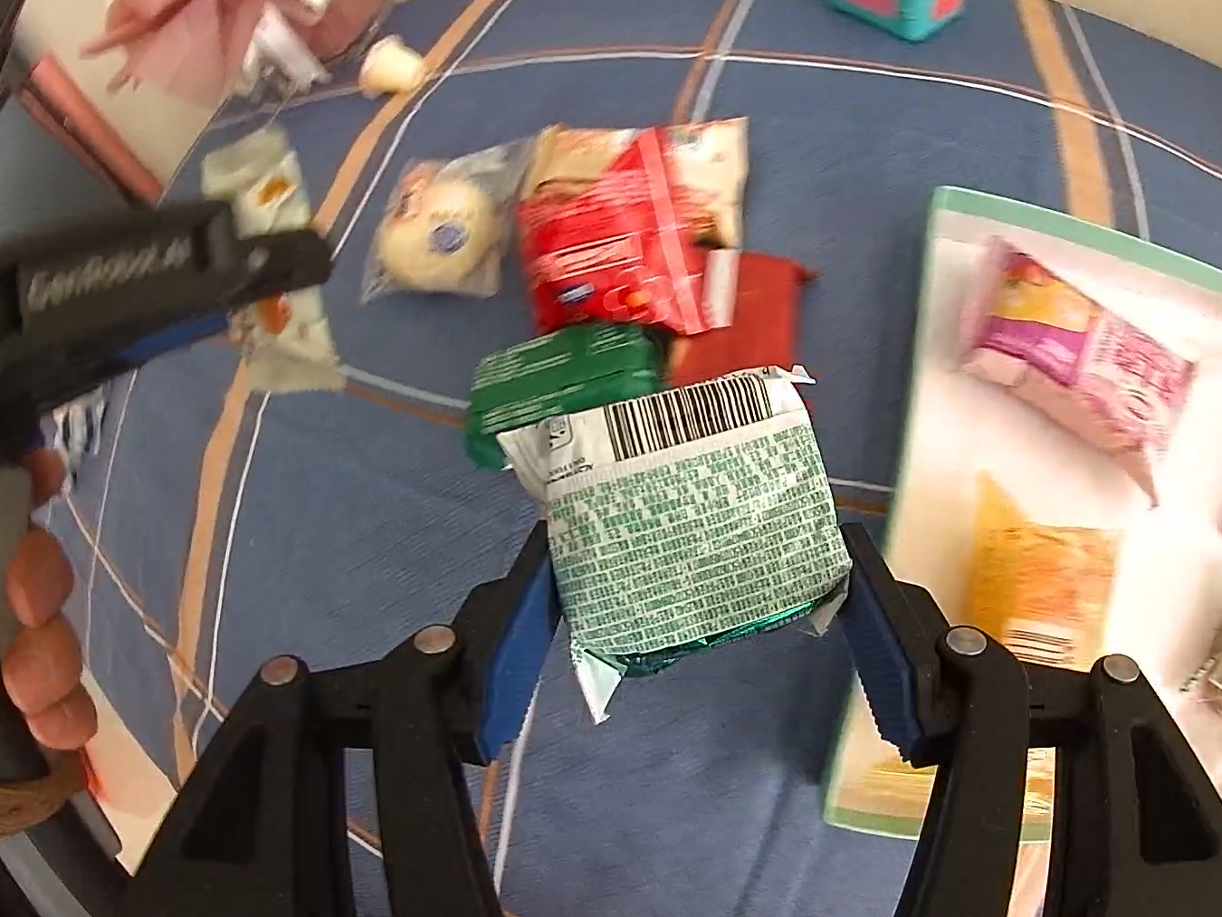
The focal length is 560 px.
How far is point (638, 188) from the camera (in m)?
0.179
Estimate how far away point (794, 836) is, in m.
0.144
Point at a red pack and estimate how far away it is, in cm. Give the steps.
Position in the image: (610, 252)
Opposite edges: (524, 264), (684, 228)
Size in pixels = √((684 - 524)² + (264 - 228)²) = 164 px
Physical size ≈ 5.7 cm
Distance = focal length · physical size / size in pixels = 560 · 5.7 / 164 = 19.5 cm
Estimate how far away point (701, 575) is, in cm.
9.9
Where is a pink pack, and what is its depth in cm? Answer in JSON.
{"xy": [1037, 338], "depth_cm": 15.9}
